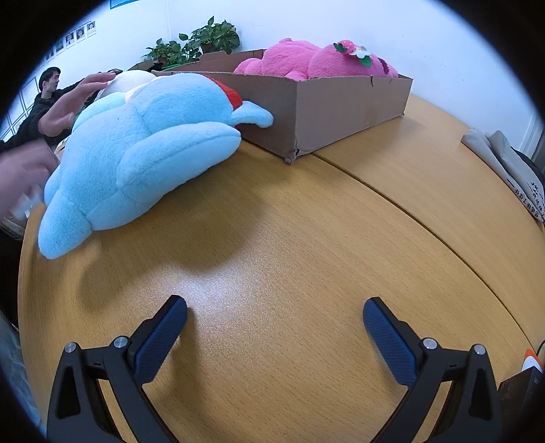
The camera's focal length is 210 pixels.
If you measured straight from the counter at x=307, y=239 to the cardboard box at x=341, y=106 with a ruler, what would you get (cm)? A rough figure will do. About 15 centimetres, straight-line.
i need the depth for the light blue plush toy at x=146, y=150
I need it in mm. Close to 99 millimetres.
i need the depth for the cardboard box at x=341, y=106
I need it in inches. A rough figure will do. The camera is 7 inches from the cardboard box at x=341, y=106.
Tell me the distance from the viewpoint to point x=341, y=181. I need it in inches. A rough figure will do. Roughly 7 inches.
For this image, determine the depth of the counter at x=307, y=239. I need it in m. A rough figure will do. Approximately 0.14 metres.
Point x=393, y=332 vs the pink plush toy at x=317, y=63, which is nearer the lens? Looks like point x=393, y=332.
